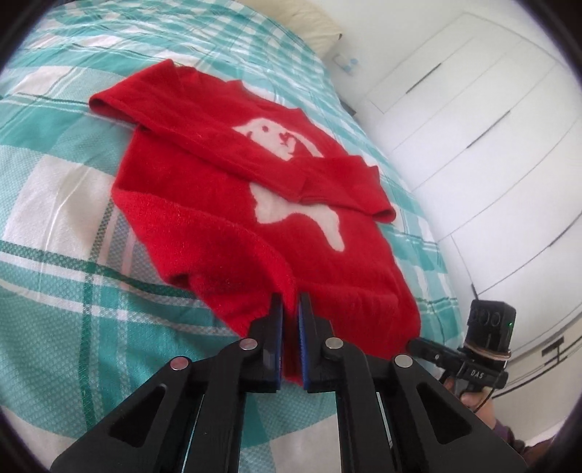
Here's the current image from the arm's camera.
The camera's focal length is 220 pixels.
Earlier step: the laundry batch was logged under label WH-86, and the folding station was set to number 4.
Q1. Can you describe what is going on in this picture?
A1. A red long-sleeved garment with pale patches is spread out on a blue-green and white striped cloth. Black gripper fingers reach in from the bottom edge, close to the garment. A hand and a black device are partly visible at the lower right.

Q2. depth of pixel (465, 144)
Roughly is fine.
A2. That's 1026 millimetres.

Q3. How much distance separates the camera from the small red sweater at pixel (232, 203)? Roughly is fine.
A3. Its depth is about 181 millimetres.

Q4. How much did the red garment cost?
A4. The photo doesn't show its price, so I can't tell.

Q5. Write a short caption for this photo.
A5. Gripper reaching toward a red garment

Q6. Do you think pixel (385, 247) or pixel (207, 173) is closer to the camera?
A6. That would be pixel (207, 173).

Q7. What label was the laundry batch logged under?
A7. The laundry batch was logged under label WH-86.

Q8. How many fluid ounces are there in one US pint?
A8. There are 16 US fluid ounces in one US pint.

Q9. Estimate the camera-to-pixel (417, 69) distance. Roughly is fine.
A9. The depth is 1323 millimetres.

